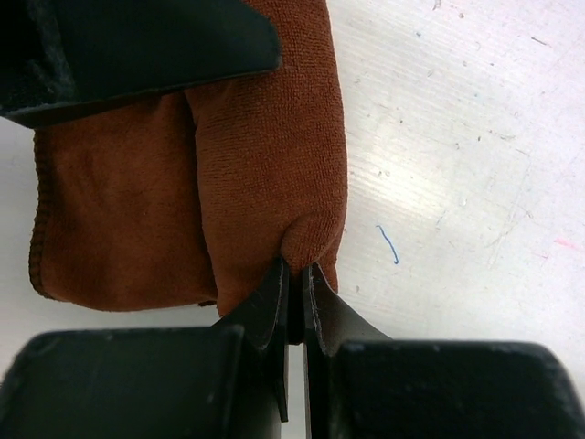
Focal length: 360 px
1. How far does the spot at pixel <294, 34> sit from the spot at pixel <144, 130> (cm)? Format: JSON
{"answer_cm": 8.2}
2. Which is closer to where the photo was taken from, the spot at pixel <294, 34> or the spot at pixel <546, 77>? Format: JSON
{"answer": "spot at pixel <294, 34>"}
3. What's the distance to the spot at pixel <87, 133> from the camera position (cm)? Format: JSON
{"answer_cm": 16.5}
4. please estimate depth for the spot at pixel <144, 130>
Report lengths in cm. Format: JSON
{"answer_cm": 16.7}
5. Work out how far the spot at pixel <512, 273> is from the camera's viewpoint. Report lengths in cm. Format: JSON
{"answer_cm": 20.4}
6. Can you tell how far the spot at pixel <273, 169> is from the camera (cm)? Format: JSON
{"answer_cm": 13.8}
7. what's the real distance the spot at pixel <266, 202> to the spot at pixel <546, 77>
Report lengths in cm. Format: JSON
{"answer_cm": 18.2}
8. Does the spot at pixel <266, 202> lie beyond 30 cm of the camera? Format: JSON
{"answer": false}
